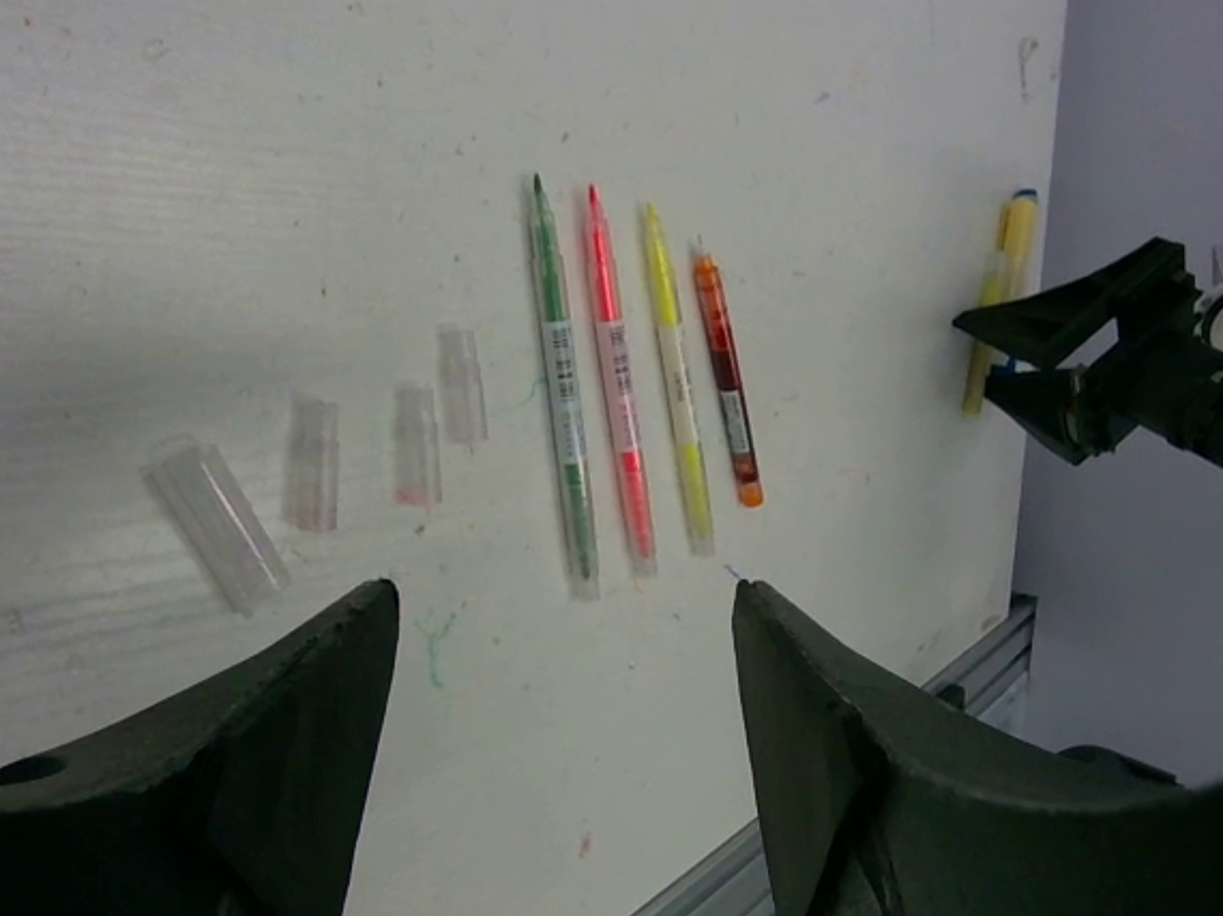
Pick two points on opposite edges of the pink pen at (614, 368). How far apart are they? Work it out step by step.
True size ≈ 14.4 cm
Edges: (588, 190), (645, 574)
Size in pixels = √((645 - 588)² + (574 - 190)²) = 388 px
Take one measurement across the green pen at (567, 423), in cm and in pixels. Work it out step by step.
True size ≈ 14.7 cm
Edges: (538, 176), (588, 598)
Size in pixels = √((588 - 538)² + (598 - 176)²) = 425 px
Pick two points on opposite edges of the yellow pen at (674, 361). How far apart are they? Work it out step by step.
True size ≈ 14.4 cm
Edges: (649, 204), (705, 554)
Size in pixels = √((705 - 649)² + (554 - 204)²) = 354 px
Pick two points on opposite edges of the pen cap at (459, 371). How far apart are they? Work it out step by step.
True size ≈ 3.7 cm
Edges: (454, 323), (468, 447)
Size in pixels = √((468 - 454)² + (447 - 323)²) = 125 px
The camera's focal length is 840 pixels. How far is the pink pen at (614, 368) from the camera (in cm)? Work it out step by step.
Distance from the camera = focal length × true size / size in pixels = 840 × 14.4 / 388 = 31.2 cm
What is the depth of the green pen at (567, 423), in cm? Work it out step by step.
Distance from the camera = focal length × true size / size in pixels = 840 × 14.7 / 425 = 29.1 cm
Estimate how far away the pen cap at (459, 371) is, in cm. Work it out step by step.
Distance from the camera = focal length × true size / size in pixels = 840 × 3.7 / 125 = 24.9 cm
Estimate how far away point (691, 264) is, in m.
0.330
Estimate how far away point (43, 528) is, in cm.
17.4
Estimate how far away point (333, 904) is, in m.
0.111
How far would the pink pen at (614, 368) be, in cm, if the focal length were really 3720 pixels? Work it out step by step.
Distance from the camera = focal length × true size / size in pixels = 3720 × 14.4 / 388 = 138.1 cm
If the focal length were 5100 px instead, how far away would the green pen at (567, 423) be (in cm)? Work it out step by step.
Distance from the camera = focal length × true size / size in pixels = 5100 × 14.7 / 425 = 176.4 cm
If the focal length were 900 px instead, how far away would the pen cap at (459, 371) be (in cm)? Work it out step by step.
Distance from the camera = focal length × true size / size in pixels = 900 × 3.7 / 125 = 26.6 cm
